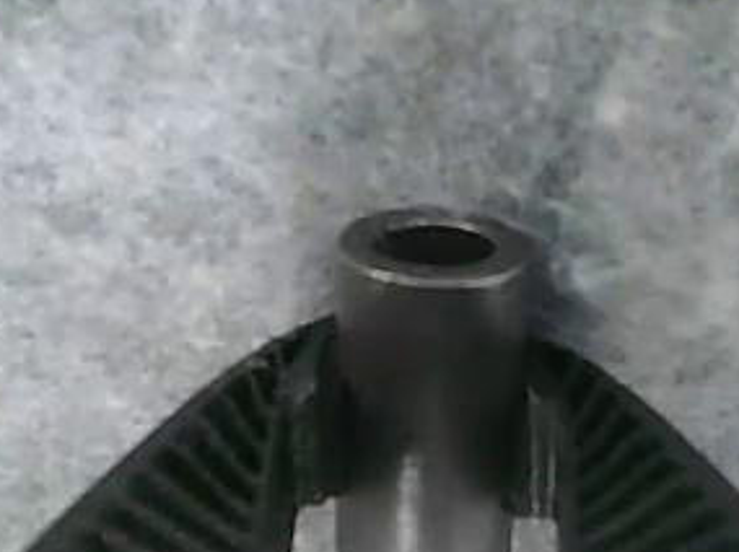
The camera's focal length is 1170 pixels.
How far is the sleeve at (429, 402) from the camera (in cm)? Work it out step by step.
Actual size: about 1.8 cm
Opposite edges: (348, 402), (530, 402)
Apparent size = 530 - 348 = 182 px
Depth = focal length * actual size / apparent size = 1170 * 1.8 / 182 = 11.6 cm
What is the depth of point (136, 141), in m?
0.120
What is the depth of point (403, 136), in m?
0.119
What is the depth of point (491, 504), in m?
0.115
